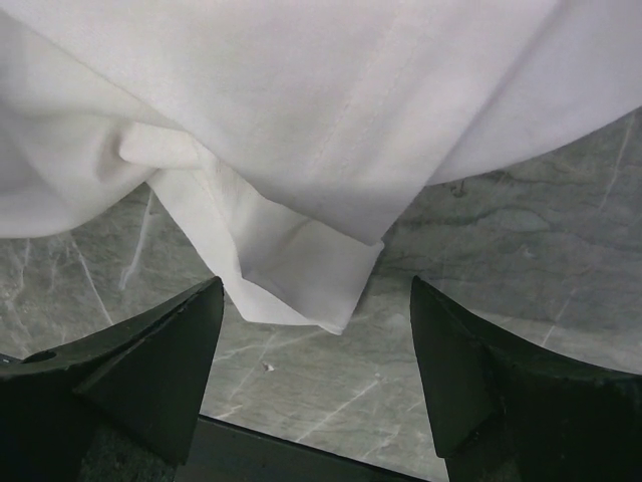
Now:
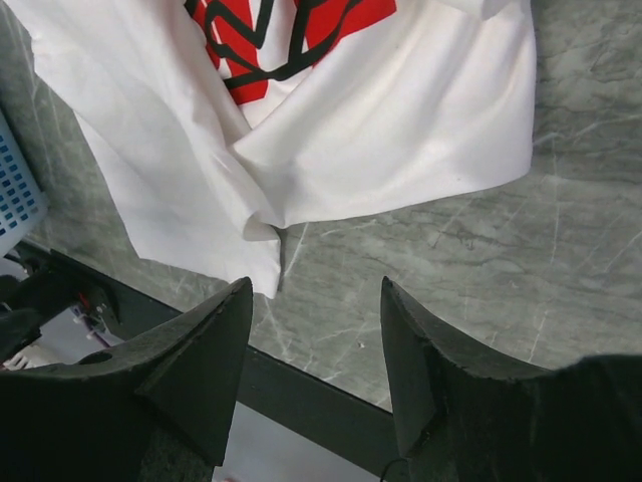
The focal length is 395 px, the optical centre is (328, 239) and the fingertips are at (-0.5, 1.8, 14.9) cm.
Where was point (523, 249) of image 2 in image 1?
[555, 187]
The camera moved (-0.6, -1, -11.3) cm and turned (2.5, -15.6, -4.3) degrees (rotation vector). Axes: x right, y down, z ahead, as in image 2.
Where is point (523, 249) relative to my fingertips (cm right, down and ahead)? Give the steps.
Match in image 1: (555, 187)
Lens distortion: small
With the camera's turn undone = (555, 187) rotated by (-2.5, 15.6, 4.3) degrees = (732, 220)
Parallax in x = 732 - 523 = 209 px
Pixels from centre = 732 - 328 = 404 px
Depth = (focal length × move right - pixels from centre × move ahead) / parallax = (395 × (-0.6) - 404 × (-11.3)) / 209 = (-237 - (-4565.2)) / 209 = 4328.2 / 209 = 20.7 cm
Right of the camera = (x - centre x) × depth / focal length = (523 - 328) × 20.7 / 395 = 10.2 cm
Down from the camera = (y - centre y) × depth / focal length = (249 - 239) × 20.7 / 395 = 0.5 cm
Offset = (right, down, depth) - fingertips = (10.2, 0.5, 20.7) - (-0.5, 1.8, 14.9) = (10.7, -1.3, 5.8) cm
Would closing now pinch that exact spot? no
